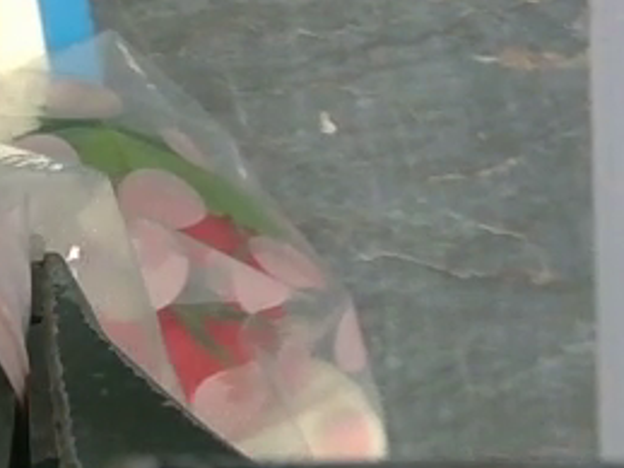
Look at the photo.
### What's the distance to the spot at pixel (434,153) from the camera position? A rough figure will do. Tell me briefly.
The estimated depth of the spot at pixel (434,153) from the camera is 48 centimeters.

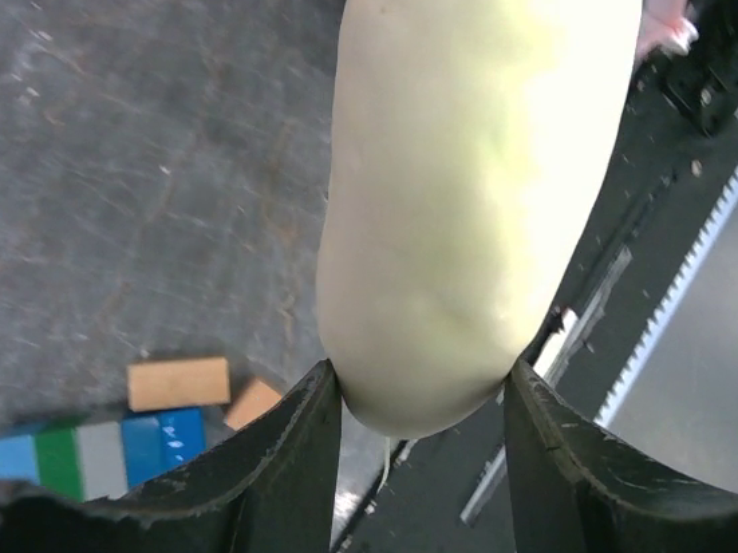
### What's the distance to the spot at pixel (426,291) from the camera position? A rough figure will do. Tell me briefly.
The estimated depth of the spot at pixel (426,291) from the camera is 11 centimeters.

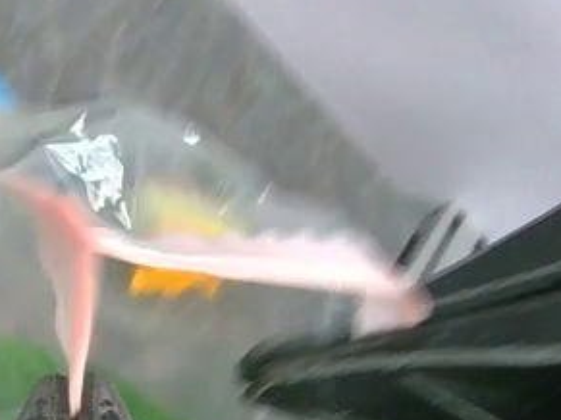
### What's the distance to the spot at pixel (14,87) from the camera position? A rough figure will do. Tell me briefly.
The estimated depth of the spot at pixel (14,87) from the camera is 52 centimeters.

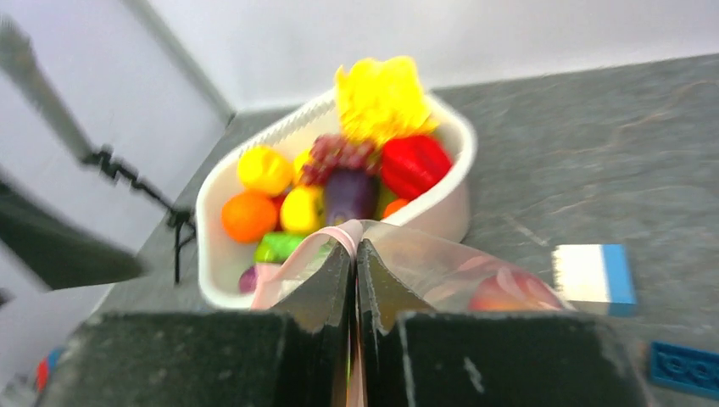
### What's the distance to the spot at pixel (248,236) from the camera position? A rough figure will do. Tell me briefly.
The estimated depth of the spot at pixel (248,236) from the camera is 50 centimeters.

